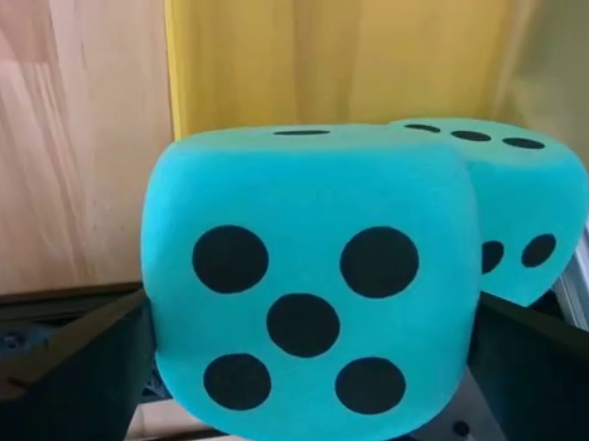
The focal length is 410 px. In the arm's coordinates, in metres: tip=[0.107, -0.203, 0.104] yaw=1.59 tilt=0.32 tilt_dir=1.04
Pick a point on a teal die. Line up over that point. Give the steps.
Teal die: at (312, 253)
Going straight down, the gripper lands at: (309, 301)
Error right in the image ≈ -0.006 m
Error up in the image ≈ 0.024 m
Image right, in the arm's axes = (cos(yaw), sin(yaw)) = (cos(1.59), sin(1.59)) = (-0.019, 1.000)
Image up, in the arm's axes = (-sin(yaw), cos(yaw)) = (-1.000, -0.019)
Move = error right × image right + error up × image up = -0.006 × (-0.019, 1.000) + 0.024 × (-1.000, -0.019) = (-0.024, -0.006) m
Goal = tip + move = (0.107, -0.203) + (-0.024, -0.006) = (0.083, -0.209) m
Length of the move = √((-0.024)² + (-0.006)²) = 0.025 m
Lined up before moving (within 0.02 m)? 0.025 ≥ 0.02, so no
